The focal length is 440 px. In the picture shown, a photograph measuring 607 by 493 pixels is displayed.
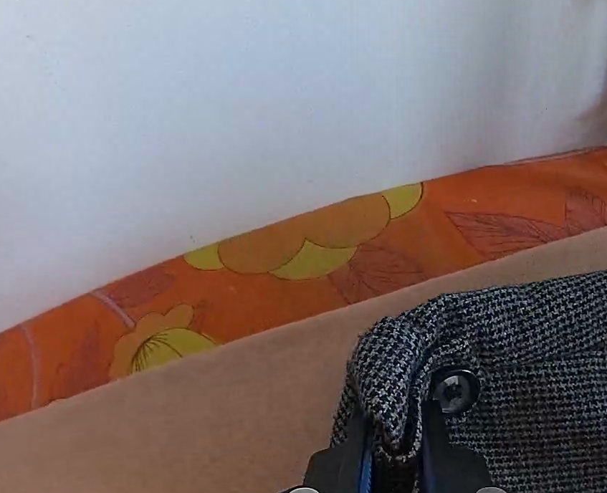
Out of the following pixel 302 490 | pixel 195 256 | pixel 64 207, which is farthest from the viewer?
pixel 195 256

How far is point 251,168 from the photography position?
0.258 metres

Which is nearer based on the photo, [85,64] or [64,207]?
[85,64]

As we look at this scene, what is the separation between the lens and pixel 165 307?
259 mm

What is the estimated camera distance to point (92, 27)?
0.605ft

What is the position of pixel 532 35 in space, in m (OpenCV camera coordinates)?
(0.128, -0.132, 0.217)

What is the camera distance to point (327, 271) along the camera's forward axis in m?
0.245

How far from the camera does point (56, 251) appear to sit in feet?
0.874

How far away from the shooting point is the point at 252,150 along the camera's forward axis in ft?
0.819

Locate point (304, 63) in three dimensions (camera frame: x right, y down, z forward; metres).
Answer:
(-0.003, -0.097, 0.220)

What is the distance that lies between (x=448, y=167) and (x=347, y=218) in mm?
76

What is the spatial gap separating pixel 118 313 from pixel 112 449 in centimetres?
9.6

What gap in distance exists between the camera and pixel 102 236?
26.8 cm

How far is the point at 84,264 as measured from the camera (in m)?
0.279

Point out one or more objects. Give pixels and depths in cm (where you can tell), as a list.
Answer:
- tan bed cover (117,468): 18.6 cm
- black button (453,389)
- orange flowered sheet (262,281): 25.1 cm

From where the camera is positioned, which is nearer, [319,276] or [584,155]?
[319,276]

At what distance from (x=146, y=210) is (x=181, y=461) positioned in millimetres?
150

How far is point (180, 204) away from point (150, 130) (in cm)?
5.3
